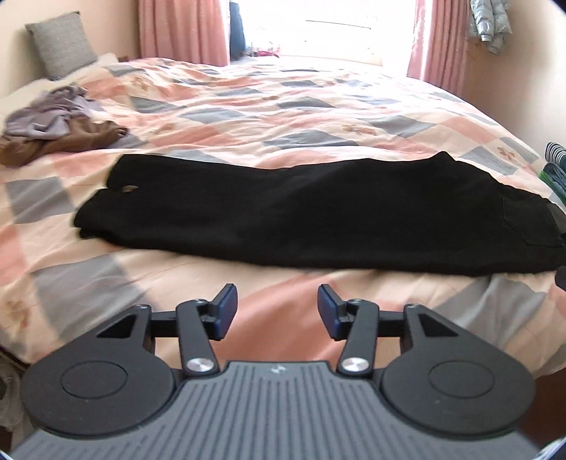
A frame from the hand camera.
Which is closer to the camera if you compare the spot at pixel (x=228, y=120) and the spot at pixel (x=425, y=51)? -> The spot at pixel (x=228, y=120).
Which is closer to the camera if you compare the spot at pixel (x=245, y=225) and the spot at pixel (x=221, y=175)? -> The spot at pixel (x=245, y=225).
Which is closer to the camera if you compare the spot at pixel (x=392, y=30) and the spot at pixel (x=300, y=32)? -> The spot at pixel (x=392, y=30).
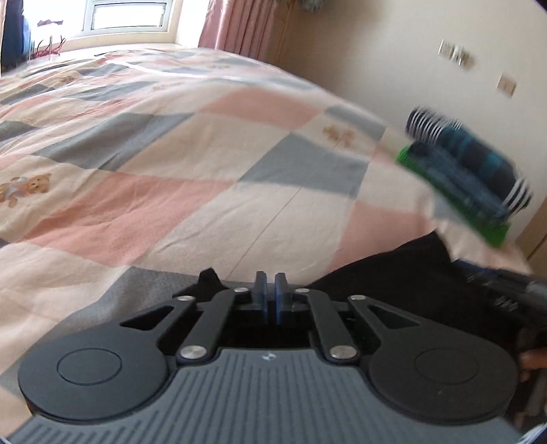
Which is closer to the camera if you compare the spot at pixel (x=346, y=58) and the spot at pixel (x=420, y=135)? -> The spot at pixel (x=420, y=135).
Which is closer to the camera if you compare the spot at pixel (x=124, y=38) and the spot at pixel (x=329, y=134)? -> The spot at pixel (x=329, y=134).
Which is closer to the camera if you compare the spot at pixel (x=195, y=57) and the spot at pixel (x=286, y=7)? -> The spot at pixel (x=195, y=57).
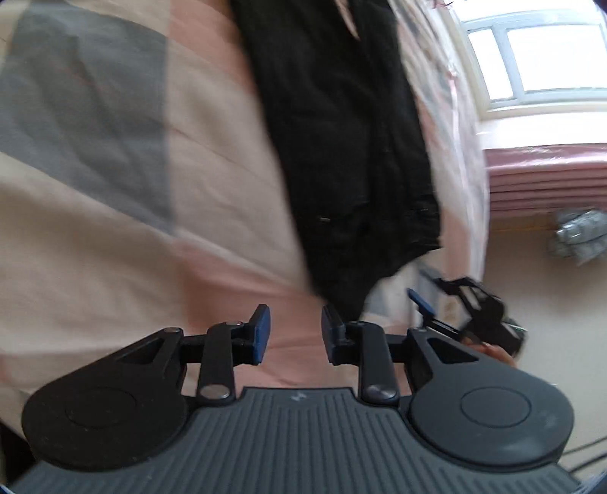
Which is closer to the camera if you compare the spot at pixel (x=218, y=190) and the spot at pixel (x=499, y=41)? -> The spot at pixel (x=218, y=190).
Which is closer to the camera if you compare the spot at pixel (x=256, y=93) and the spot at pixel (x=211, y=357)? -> The spot at pixel (x=211, y=357).
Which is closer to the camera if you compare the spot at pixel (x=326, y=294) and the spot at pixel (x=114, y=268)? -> The spot at pixel (x=114, y=268).
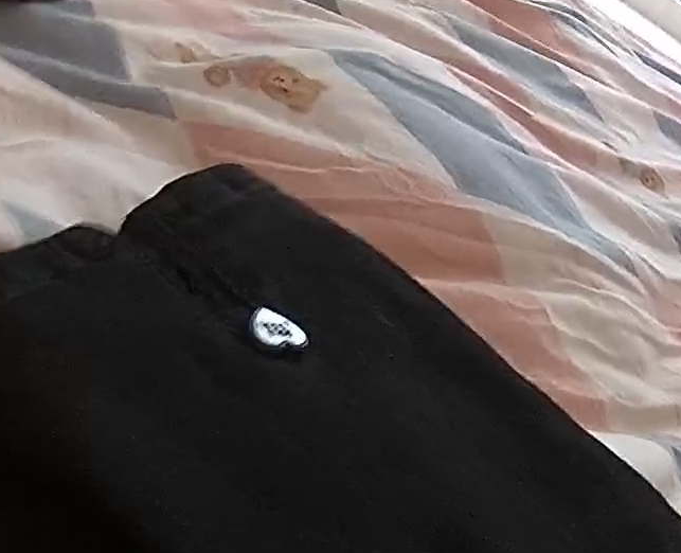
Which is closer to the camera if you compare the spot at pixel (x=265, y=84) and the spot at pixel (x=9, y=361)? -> The spot at pixel (x=9, y=361).
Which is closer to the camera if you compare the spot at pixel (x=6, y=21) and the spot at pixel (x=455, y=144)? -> The spot at pixel (x=6, y=21).
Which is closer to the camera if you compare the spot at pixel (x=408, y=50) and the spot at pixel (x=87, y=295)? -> The spot at pixel (x=87, y=295).
